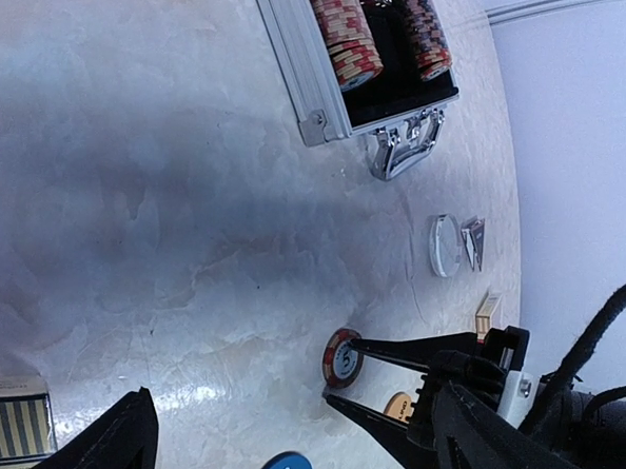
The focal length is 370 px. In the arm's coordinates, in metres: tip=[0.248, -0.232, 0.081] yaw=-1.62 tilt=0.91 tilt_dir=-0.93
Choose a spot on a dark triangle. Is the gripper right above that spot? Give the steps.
Dark triangle: pixel (471, 241)
Going straight down, the gripper lands at: (169, 358)
Gap right in the image ≈ 0.365 m
Gap up in the image ≈ 0.052 m
Image right, in the arm's axes = (cos(yaw), sin(yaw)) = (cos(-1.62), sin(-1.62)) = (-0.049, -0.999)
Image up, in the arm's axes = (-sin(yaw), cos(yaw)) = (0.999, -0.049)
Move = gap right * image right + gap up * image up = 0.365 * (-0.049, -0.999) + 0.052 * (0.999, -0.049) = (0.034, -0.367) m
Goal = tip + move = (0.248, -0.232) + (0.034, -0.367) = (0.282, -0.599) m
Distance to move = sqrt(0.034^2 + (-0.367)^2) = 0.369 m
Lined up (within 0.02 m)? 0.369 >= 0.02, so no
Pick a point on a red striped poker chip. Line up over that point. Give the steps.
Red striped poker chip: pixel (339, 359)
Going straight down, the gripper lands at: (169, 358)
Gap right in the image ≈ 0.113 m
Gap up in the image ≈ -0.023 m
Image right, in the arm's axes = (cos(yaw), sin(yaw)) = (cos(-1.62), sin(-1.62)) = (-0.049, -0.999)
Image up, in the arm's axes = (-sin(yaw), cos(yaw)) = (0.999, -0.049)
Move = gap right * image right + gap up * image up = 0.113 * (-0.049, -0.999) + (-0.023) * (0.999, -0.049) = (-0.029, -0.112) m
Goal = tip + move = (0.248, -0.232) + (-0.029, -0.112) = (0.219, -0.344) m
Distance to move = sqrt((-0.029)^2 + (-0.112)^2) = 0.116 m
Lined up already (within 0.02 m)? 0.116 >= 0.02, so no
